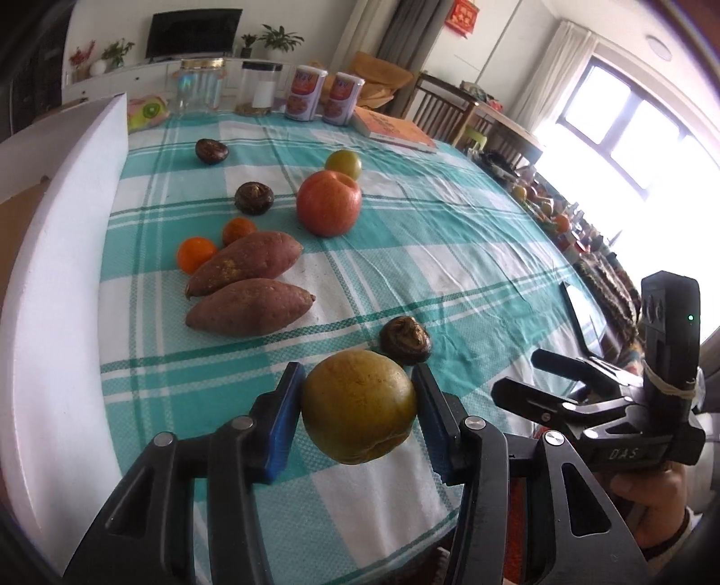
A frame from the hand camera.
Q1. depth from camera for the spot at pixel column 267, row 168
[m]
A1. Approx. 0.33 metres.

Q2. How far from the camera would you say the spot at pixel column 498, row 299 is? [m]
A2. Approx. 0.32 metres.

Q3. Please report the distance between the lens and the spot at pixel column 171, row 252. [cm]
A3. Approx. 20 centimetres.

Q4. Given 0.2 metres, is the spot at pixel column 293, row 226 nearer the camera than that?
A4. No.

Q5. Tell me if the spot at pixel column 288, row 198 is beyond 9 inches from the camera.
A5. Yes.

